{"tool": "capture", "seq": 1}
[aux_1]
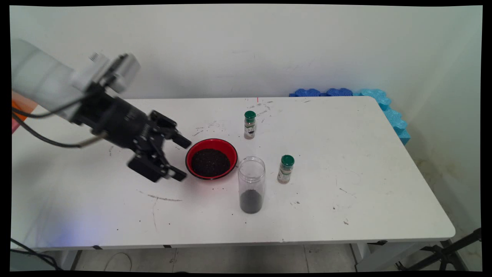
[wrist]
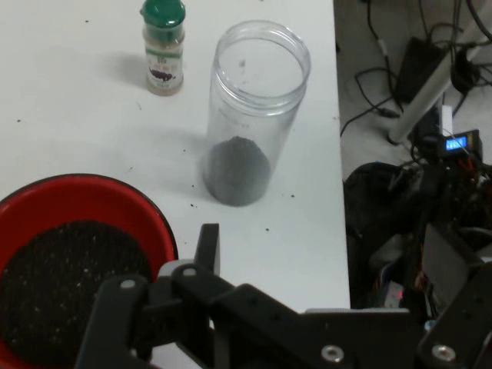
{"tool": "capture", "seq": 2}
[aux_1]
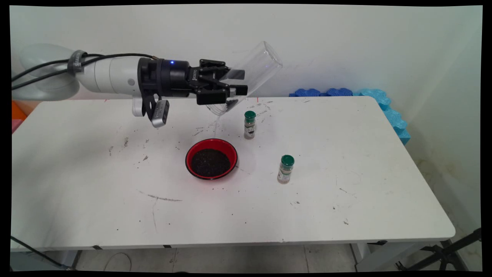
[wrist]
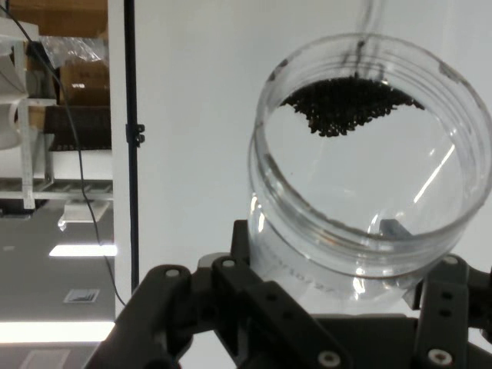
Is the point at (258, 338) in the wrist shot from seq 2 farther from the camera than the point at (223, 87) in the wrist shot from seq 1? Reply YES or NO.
NO

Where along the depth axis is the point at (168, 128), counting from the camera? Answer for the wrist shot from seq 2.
approximately 998mm

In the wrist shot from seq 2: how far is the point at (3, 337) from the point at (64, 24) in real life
approximately 2133mm

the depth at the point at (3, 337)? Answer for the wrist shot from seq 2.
approximately 2612mm

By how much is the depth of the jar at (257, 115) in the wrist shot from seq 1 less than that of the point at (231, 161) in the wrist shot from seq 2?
714mm

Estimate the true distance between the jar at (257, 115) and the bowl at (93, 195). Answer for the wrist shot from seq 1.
approximately 163mm

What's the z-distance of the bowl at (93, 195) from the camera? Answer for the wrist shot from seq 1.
approximately 383mm

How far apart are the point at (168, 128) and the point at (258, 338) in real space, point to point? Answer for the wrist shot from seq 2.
approximately 915mm

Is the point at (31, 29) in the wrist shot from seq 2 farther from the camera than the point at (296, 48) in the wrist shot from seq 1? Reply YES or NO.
YES

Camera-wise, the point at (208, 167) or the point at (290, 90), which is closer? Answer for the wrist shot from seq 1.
the point at (290, 90)

